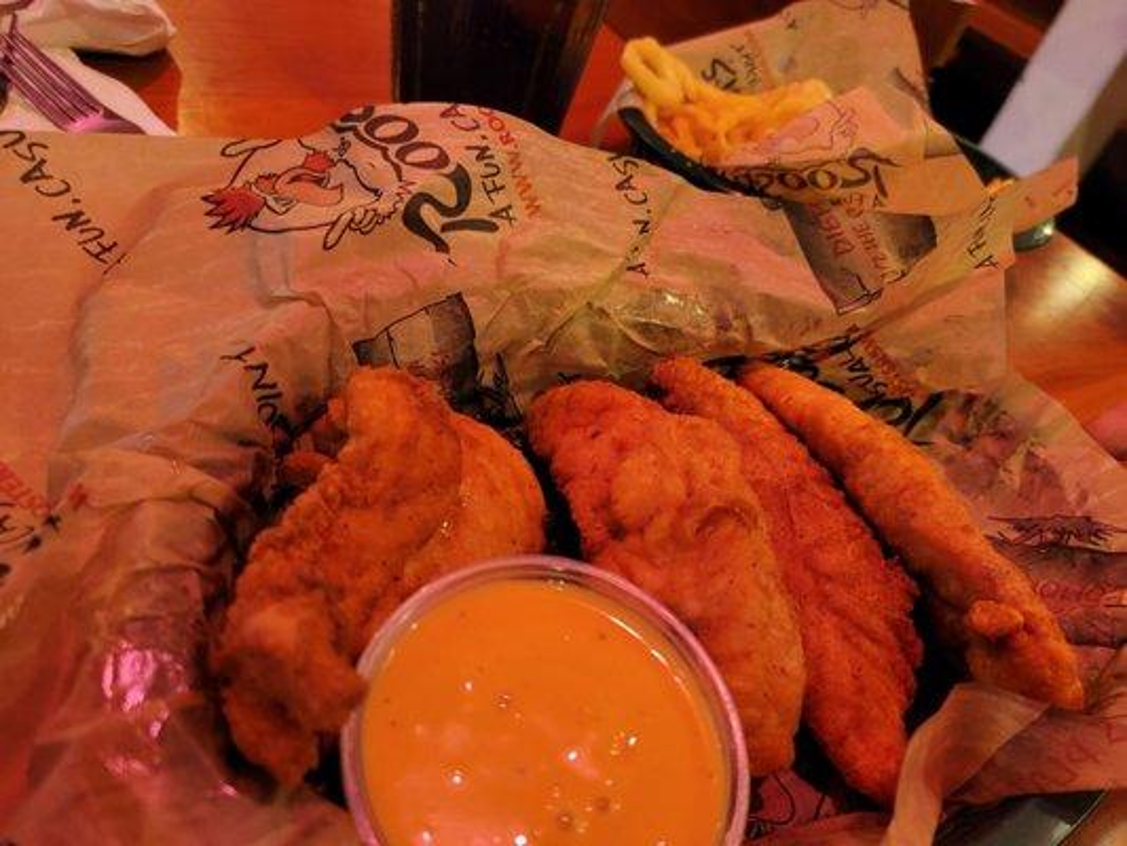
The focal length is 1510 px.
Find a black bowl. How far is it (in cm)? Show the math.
Location: (719, 182)
Edge pixels: (635, 144), (1054, 221)
Size in pixels = sqrt((1054 - 635)^2 + (221 - 144)^2) = 426 px
Actual size ≈ 20.0 cm
Distance from the camera = focal length * actual size / size in pixels = 1510 * 20.0 / 426 = 70.9 cm
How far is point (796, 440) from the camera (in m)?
0.595
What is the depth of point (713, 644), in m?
0.502
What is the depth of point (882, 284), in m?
0.627
